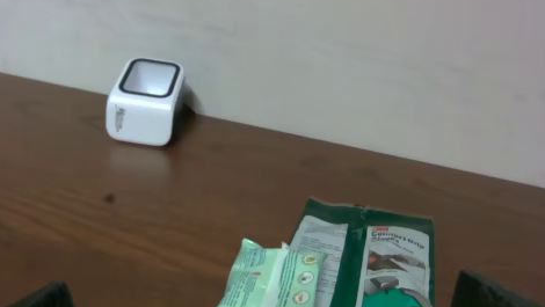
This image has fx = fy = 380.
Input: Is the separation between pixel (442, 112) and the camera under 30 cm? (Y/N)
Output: N.
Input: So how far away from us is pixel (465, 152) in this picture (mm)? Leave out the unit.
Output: 605
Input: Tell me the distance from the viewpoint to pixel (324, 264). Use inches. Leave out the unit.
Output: 13.0
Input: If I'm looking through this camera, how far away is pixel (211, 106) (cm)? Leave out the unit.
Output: 62.9
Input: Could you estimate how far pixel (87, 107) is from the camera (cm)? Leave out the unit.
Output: 59.1
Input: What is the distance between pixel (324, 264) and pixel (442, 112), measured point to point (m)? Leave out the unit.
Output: 0.365
